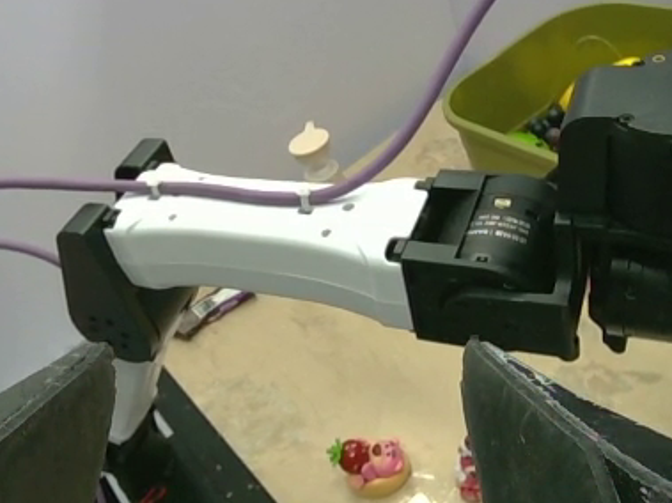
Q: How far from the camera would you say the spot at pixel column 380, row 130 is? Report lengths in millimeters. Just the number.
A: 1151
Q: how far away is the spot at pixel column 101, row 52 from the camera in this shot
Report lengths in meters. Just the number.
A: 0.834
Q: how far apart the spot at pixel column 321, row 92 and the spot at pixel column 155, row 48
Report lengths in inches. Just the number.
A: 10.8
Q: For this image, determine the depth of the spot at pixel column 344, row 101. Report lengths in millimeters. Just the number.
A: 1086
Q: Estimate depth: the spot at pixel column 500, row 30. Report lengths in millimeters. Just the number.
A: 1100
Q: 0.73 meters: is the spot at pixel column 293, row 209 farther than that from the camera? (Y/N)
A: N
